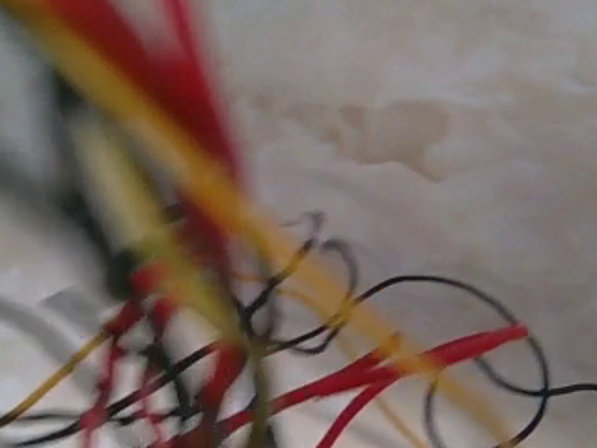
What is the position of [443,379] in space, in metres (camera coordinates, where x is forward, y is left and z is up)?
(0.217, -0.043, -0.046)

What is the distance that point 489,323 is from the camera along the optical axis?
0.218 meters

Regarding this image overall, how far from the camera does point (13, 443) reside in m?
0.264

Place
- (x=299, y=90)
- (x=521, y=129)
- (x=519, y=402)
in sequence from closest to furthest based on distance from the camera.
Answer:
(x=519, y=402) → (x=521, y=129) → (x=299, y=90)

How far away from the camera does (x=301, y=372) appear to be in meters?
0.234

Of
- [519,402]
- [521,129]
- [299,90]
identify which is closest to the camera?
[519,402]

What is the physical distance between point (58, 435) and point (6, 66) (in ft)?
0.548

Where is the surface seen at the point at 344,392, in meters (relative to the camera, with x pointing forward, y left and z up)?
(0.226, -0.014, -0.052)

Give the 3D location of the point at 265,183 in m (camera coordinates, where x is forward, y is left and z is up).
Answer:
(0.261, 0.011, 0.014)

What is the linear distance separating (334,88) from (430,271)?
0.253 ft

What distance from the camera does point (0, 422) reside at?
268 mm

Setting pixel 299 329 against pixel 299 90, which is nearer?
pixel 299 329

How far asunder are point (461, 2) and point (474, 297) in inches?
4.16

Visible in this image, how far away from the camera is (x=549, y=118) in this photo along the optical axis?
232 millimetres

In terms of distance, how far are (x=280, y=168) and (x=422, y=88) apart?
5.6 centimetres

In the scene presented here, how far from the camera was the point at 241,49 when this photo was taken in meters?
0.285

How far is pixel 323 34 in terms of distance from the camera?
27.3cm

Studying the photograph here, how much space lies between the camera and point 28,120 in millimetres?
313

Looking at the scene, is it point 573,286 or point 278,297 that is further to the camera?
point 278,297

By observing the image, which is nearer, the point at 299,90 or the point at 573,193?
the point at 573,193

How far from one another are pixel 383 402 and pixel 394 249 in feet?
0.159

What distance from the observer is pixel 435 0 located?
26.1cm

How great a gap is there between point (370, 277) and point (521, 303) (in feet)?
0.157
